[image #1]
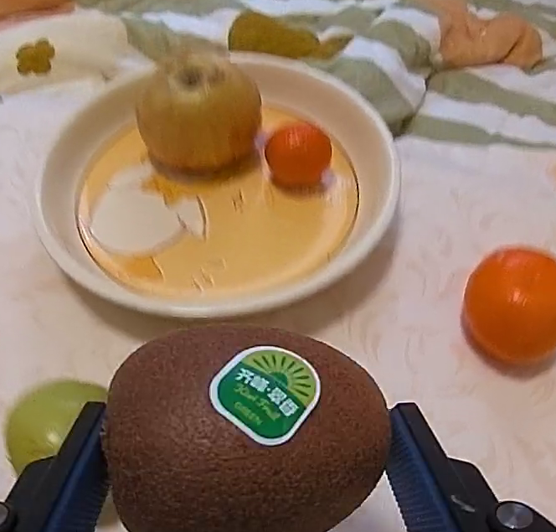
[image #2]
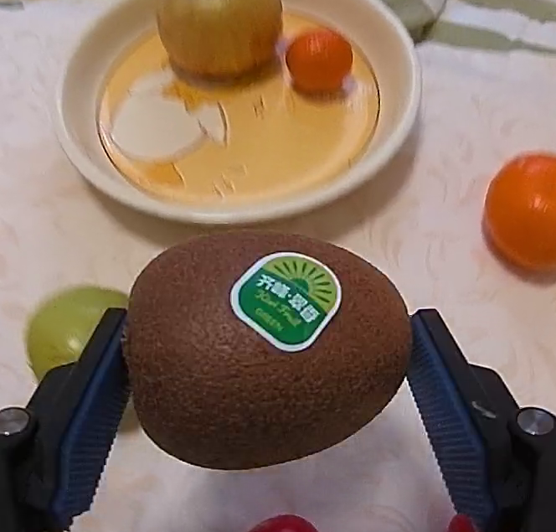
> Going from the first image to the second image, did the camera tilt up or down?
Down.
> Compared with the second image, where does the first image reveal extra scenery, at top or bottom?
Top.
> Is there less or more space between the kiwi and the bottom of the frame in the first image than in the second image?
Less.
